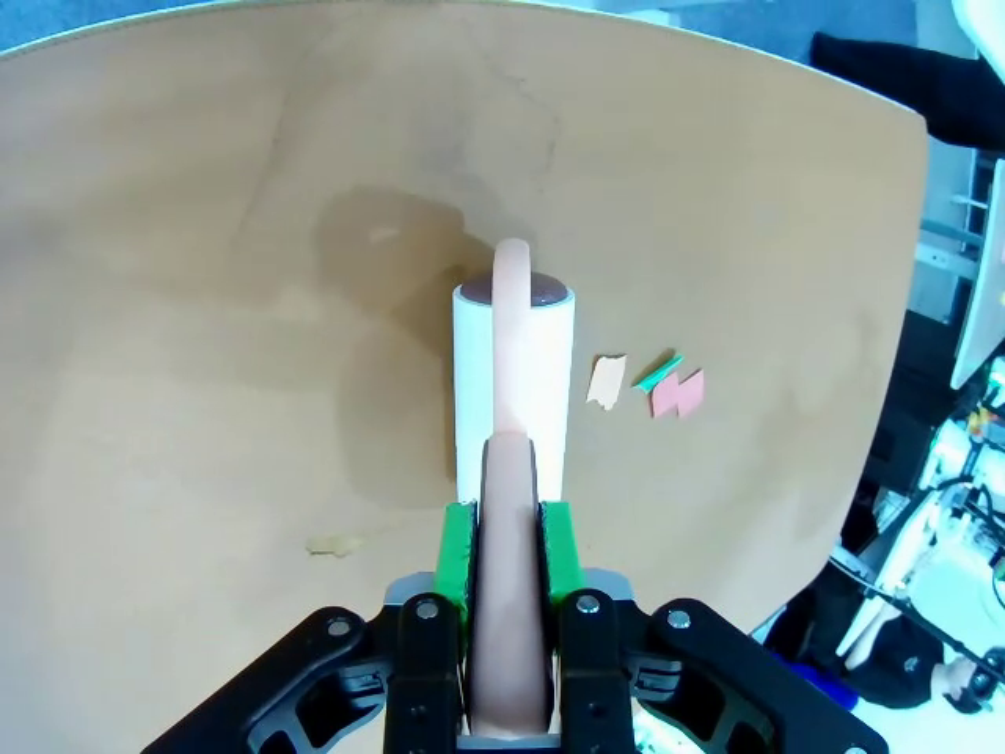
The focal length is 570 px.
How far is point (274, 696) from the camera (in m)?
0.084
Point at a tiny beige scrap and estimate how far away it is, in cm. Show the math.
Pixel: (608, 369)
Edge pixels: (600, 403), (613, 356)
Size in pixels = sqrt((613 - 600)^2 + (403 - 356)^2) = 49 px
True size: about 2.5 cm
Depth = focal length * true size / size in pixels = 570 * 2.5 / 49 = 29.1 cm
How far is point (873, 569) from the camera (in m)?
1.490
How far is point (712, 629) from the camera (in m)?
0.099
